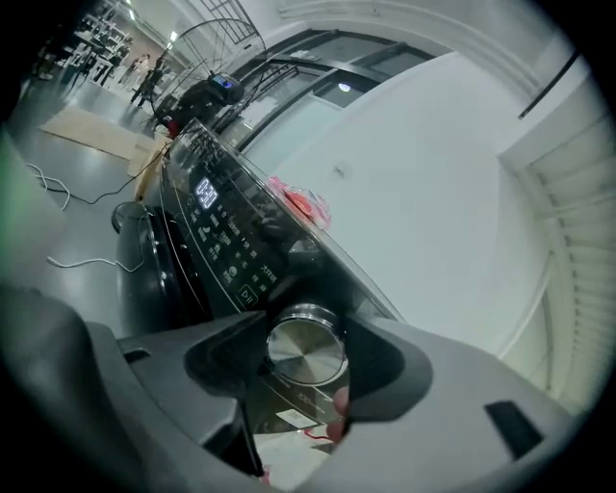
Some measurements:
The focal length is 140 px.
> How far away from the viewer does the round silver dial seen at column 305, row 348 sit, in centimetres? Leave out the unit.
8.8
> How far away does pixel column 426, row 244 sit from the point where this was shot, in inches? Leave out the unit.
27.7
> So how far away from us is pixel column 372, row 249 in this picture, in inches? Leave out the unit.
31.2
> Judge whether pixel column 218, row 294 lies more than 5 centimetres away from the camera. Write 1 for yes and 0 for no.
1
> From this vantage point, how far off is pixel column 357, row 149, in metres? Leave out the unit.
0.847
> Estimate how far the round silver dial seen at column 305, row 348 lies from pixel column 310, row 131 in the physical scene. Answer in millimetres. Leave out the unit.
1753
